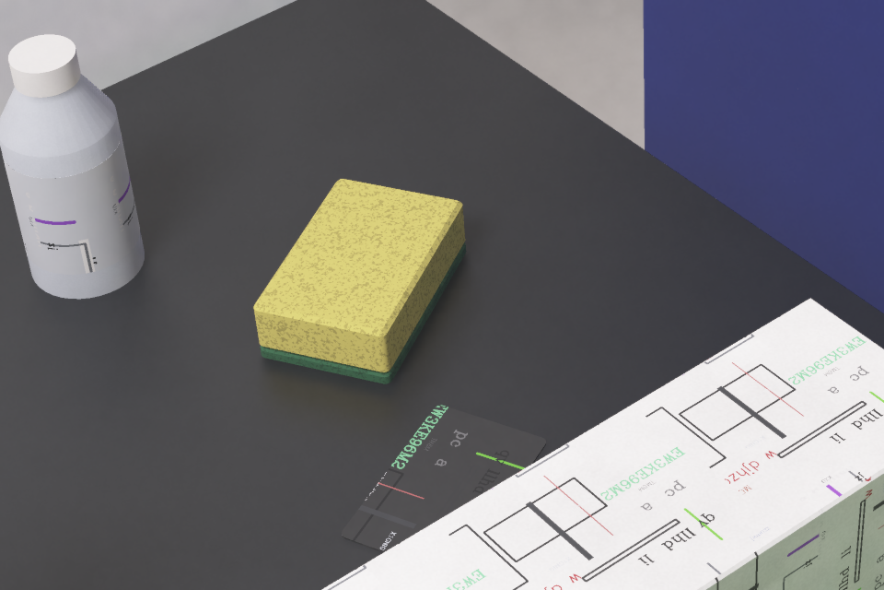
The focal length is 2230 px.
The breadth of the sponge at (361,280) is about 2.7 inches.
